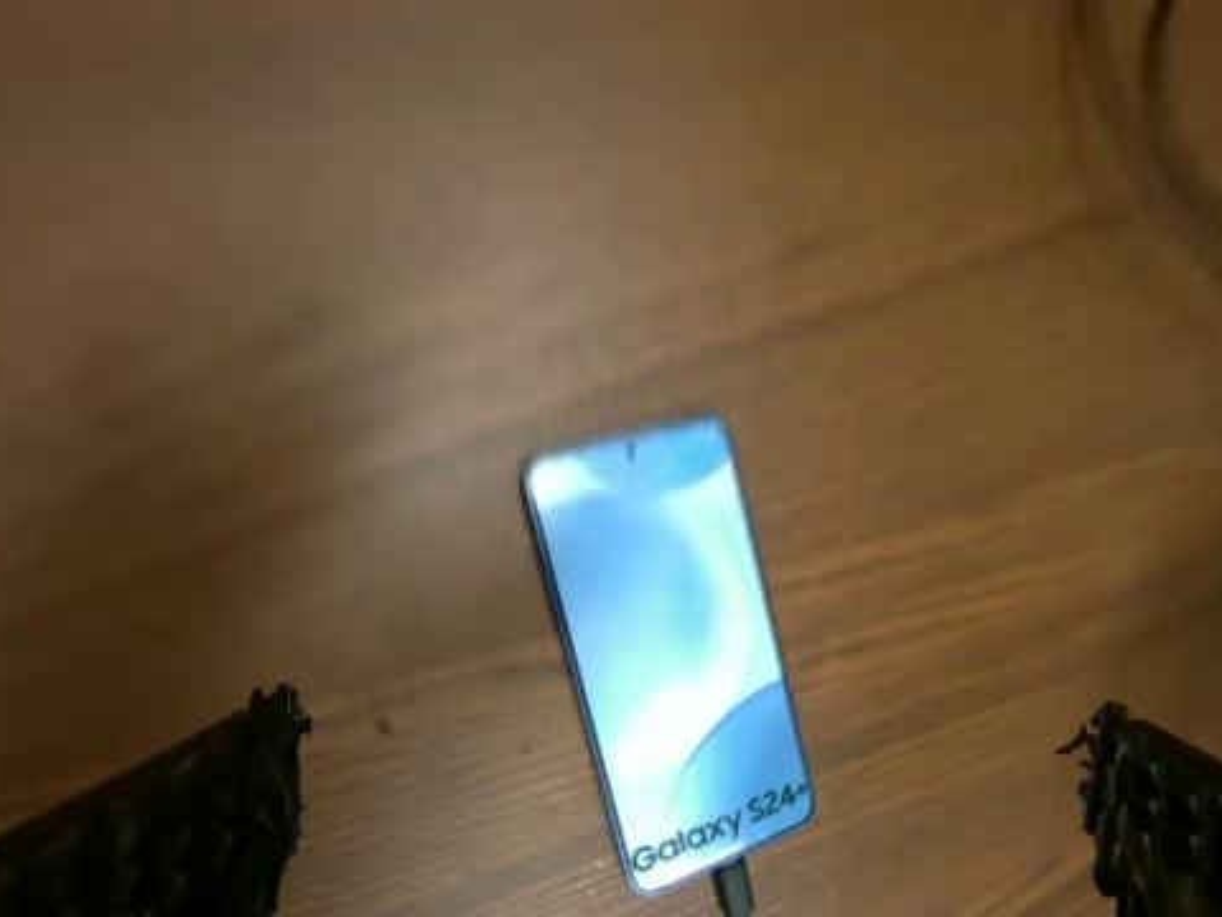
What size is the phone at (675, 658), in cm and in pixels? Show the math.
Real size ≈ 15.9 cm
Edge pixels: (620, 437), (726, 862)
Size in the image = √((726 − 620)² + (862 − 437)²) = 438 px
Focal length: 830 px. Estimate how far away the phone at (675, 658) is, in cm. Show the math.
Depth = focal length × real size / size in the image = 830 × 15.9 / 438 = 30.1 cm
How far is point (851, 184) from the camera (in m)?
0.33
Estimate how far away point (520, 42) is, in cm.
28.1
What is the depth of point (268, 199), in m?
0.25
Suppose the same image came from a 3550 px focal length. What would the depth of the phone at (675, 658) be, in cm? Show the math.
Depth = focal length × real size / size in the image = 3550 × 15.9 / 438 = 128.9 cm
